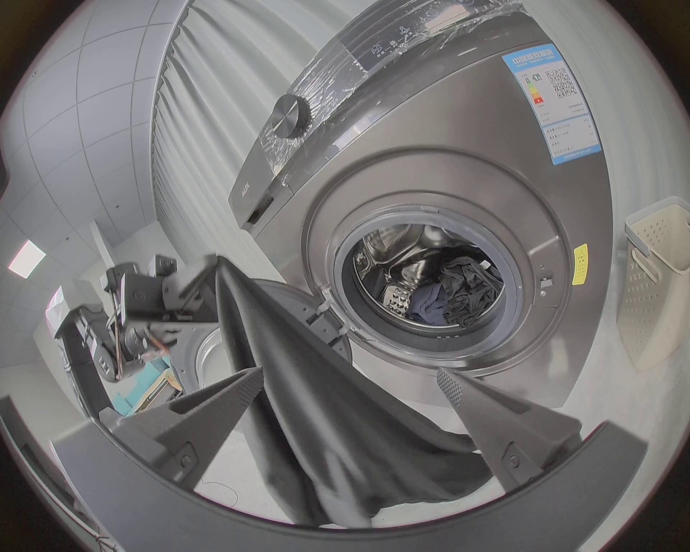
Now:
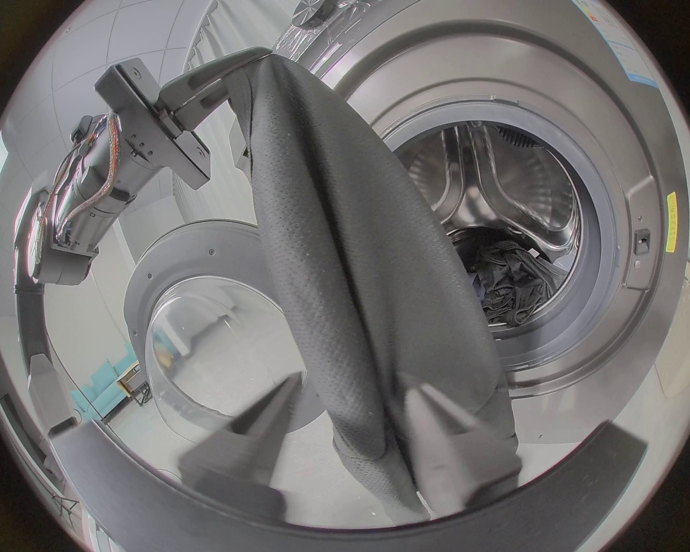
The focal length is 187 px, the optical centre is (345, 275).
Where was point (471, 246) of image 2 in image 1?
[437, 261]
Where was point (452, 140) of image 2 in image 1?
hidden
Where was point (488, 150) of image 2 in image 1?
hidden
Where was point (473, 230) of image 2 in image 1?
[437, 249]
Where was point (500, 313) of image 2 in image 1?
[458, 316]
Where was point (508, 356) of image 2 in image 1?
[459, 350]
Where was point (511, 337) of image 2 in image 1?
[463, 335]
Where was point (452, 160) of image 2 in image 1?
hidden
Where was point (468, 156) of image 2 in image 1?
hidden
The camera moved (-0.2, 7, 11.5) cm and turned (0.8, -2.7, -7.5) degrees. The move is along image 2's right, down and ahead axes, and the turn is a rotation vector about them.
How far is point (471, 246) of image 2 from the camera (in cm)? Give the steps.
Same point in image 1: (437, 261)
Lens distortion: too large to triangulate
Depth: about 38.9 cm
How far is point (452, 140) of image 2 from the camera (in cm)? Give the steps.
Same point in image 1: hidden, so can't triangulate
Depth: about 30.9 cm
